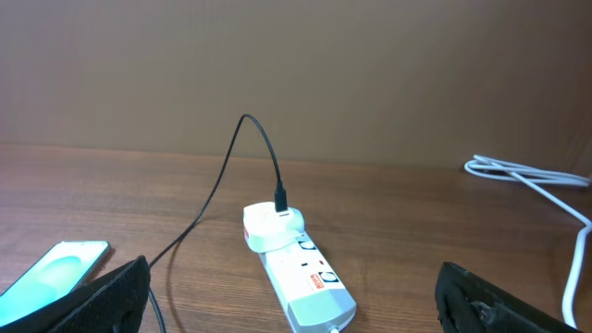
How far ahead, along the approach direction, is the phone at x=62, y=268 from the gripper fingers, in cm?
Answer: 18.1 cm
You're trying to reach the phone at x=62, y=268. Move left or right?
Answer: left
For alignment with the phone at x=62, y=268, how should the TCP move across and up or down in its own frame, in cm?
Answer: left 26.0 cm, down 17.2 cm
